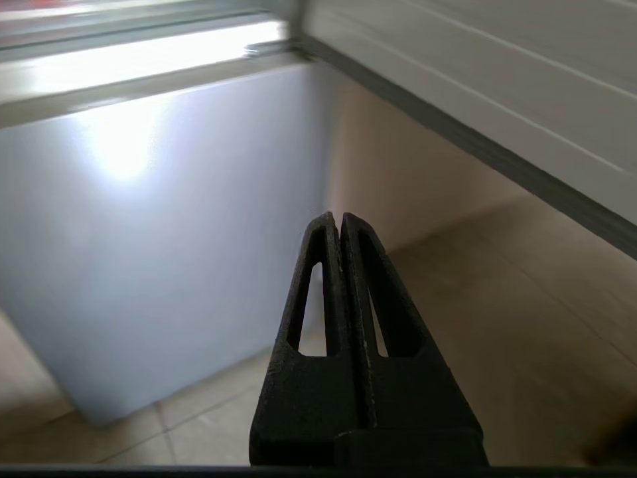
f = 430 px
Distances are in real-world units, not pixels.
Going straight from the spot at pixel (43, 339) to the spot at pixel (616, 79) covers 84.7 cm.
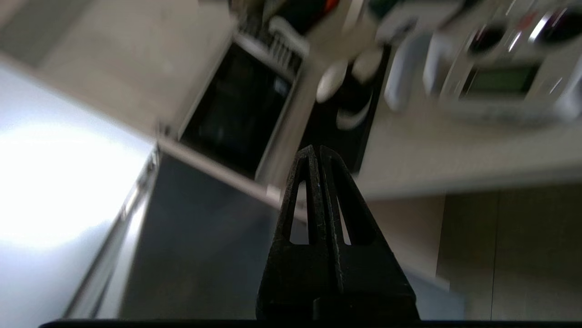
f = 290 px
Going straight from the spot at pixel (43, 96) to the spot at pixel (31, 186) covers 14.6 cm.
